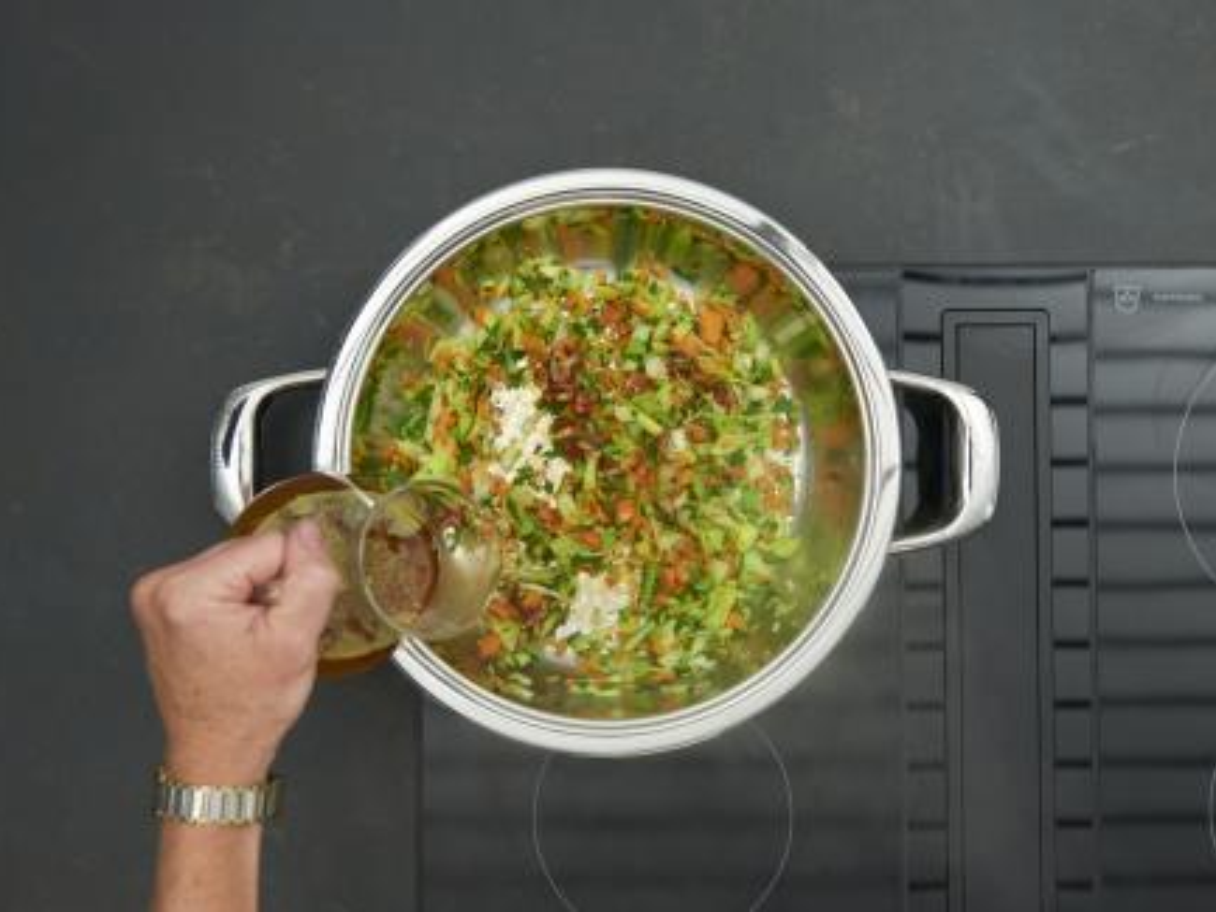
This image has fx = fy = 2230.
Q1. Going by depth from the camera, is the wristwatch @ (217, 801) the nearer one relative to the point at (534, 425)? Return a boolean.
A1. true

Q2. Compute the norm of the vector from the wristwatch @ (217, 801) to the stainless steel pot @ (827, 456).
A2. approximately 42.7cm

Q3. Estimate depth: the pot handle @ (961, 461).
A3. approximately 119.0cm

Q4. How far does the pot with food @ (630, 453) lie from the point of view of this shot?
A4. approximately 123.6cm

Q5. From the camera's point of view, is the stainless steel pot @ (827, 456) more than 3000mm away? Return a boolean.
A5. false

